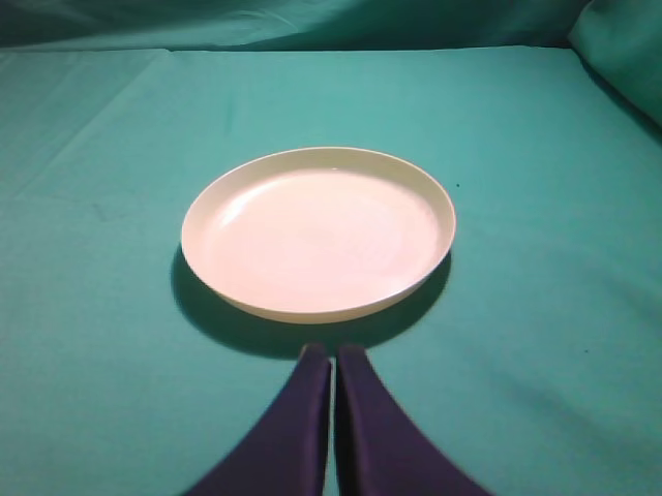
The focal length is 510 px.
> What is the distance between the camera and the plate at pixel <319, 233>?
14.4 inches
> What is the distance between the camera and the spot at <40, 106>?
22.5 inches
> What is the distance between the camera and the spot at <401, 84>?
22.3 inches
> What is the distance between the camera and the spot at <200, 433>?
9.9 inches
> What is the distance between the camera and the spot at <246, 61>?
25.5 inches
